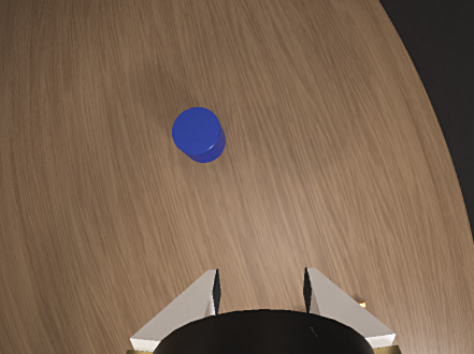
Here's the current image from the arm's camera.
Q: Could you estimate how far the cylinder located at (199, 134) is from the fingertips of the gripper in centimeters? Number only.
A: 15.0
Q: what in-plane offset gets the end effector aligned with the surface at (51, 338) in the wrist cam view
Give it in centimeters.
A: left: 24.9 and down: 16.8
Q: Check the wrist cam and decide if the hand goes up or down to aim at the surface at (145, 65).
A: up
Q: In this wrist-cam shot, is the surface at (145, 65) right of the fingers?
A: nope
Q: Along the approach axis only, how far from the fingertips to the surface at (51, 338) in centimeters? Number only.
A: 7.6
